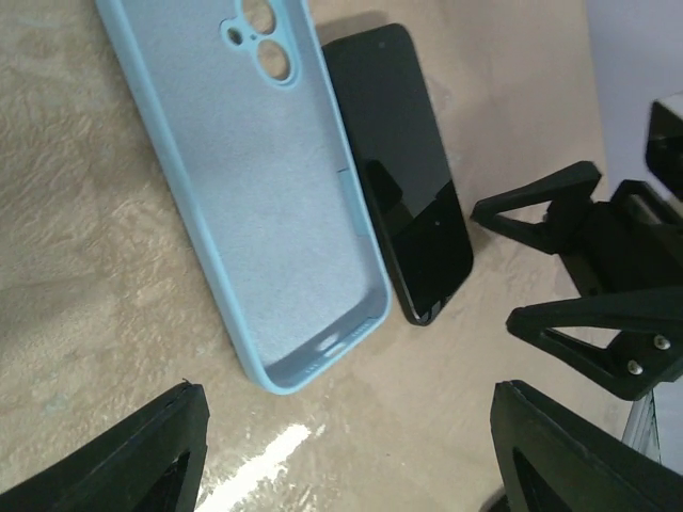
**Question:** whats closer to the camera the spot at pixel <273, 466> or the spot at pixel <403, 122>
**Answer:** The spot at pixel <273, 466>.

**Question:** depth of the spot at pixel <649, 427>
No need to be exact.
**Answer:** About 27in.

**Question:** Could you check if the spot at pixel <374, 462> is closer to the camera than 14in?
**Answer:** Yes.

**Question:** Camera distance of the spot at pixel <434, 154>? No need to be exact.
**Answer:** About 9in.

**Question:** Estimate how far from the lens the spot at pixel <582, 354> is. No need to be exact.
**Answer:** About 8in.

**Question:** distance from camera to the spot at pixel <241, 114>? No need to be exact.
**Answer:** About 6in.

